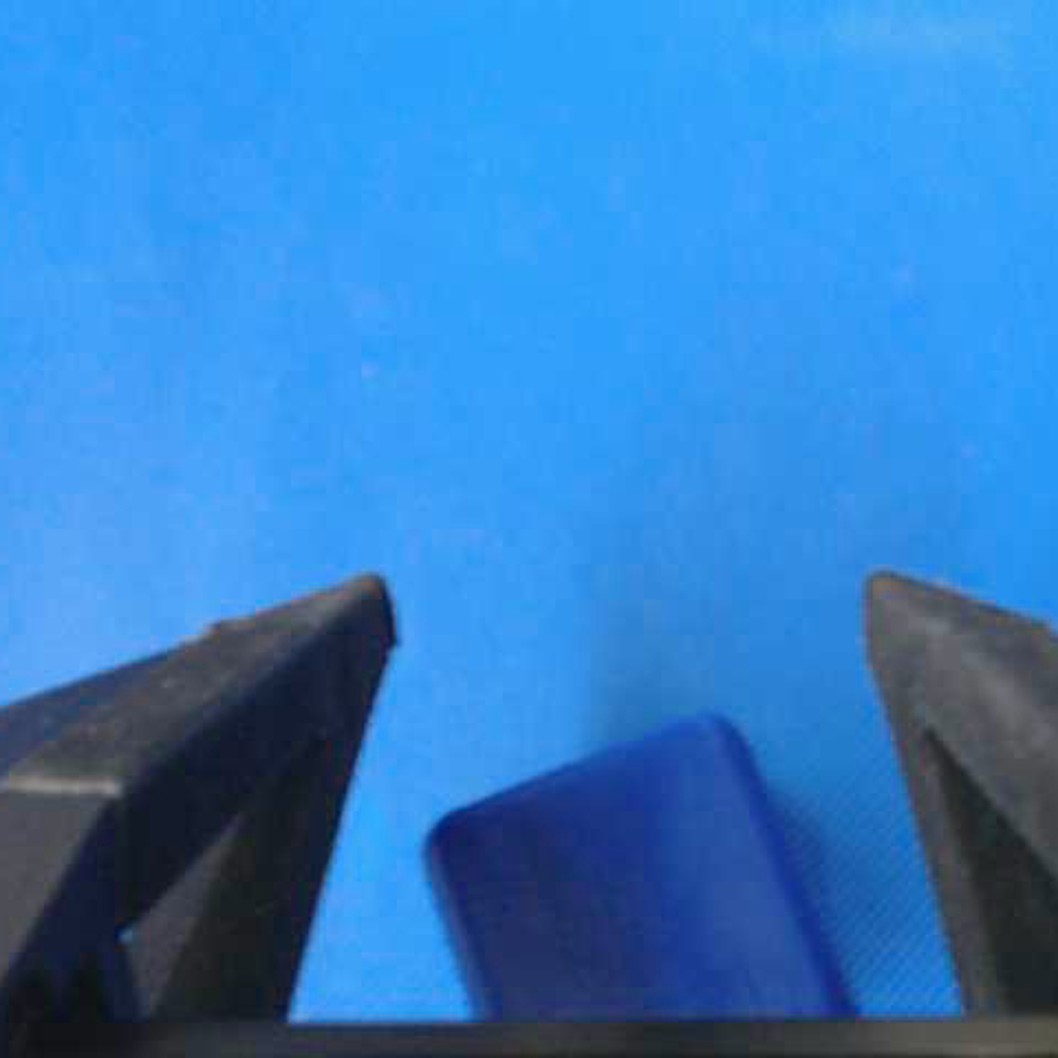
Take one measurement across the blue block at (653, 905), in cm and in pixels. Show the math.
Real size: about 3.7 cm
Endpoints: (462, 969), (796, 858)
Apparent size = sqrt((796 - 462)^2 + (969 - 858)^2) = 352 px
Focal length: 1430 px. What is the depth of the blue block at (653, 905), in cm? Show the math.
Distance = focal length * real size / apparent size = 1430 * 3.7 / 352 = 15.0 cm
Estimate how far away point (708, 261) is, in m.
0.220
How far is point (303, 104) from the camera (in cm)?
23.2
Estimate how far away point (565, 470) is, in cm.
21.1
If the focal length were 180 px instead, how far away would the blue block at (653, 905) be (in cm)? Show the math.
Distance = focal length * real size / apparent size = 180 * 3.7 / 352 = 1.9 cm
